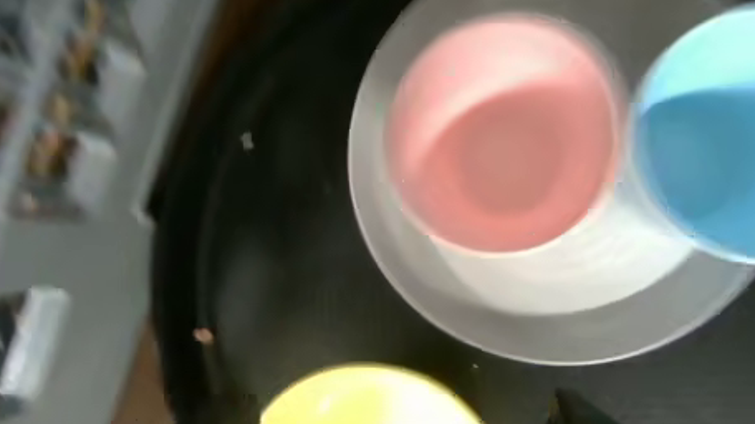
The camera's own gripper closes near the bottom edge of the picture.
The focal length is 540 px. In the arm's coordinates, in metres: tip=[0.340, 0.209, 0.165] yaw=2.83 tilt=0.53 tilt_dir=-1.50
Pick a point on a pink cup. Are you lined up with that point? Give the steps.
Pink cup: pixel (500, 136)
Going straight down, the gripper lands at: (472, 309)
Offset right in the image ~ 0.013 m
Offset up in the image ~ 0.080 m
Image right, in the arm's axes = (cos(yaw), sin(yaw)) = (cos(2.83), sin(2.83)) = (-0.952, 0.307)
Image up, in the arm's axes = (-sin(yaw), cos(yaw)) = (-0.307, -0.952)
Move = offset right * image right + offset up * image up = 0.013 * (-0.952, 0.307) + 0.080 * (-0.307, -0.952) = (-0.037, -0.072) m
Goal = tip + move = (0.340, 0.209) + (-0.037, -0.072) = (0.303, 0.137) m
Distance to move = sqrt((-0.037)**2 + (-0.072)**2) = 0.081 m
Lined up (within 0.02 m)? 0.081 >= 0.02, so no
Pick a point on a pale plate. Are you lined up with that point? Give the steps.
Pale plate: pixel (535, 323)
Going straight down, the gripper lands at: (472, 309)
Offset right in the image ~ 0.028 m
Offset up in the image ~ -0.006 m
Image right, in the arm's axes = (cos(yaw), sin(yaw)) = (cos(2.83), sin(2.83)) = (-0.952, 0.307)
Image up, in the arm's axes = (-sin(yaw), cos(yaw)) = (-0.307, -0.952)
Move = offset right * image right + offset up * image up = 0.028 * (-0.952, 0.307) + (-0.006) * (-0.307, -0.952) = (-0.025, 0.014) m
Goal = tip + move = (0.340, 0.209) + (-0.025, 0.014) = (0.315, 0.223) m
Distance to move = sqrt((-0.025)**2 + 0.014**2) = 0.029 m
Lined up (within 0.02 m)? 0.029 >= 0.02, so no
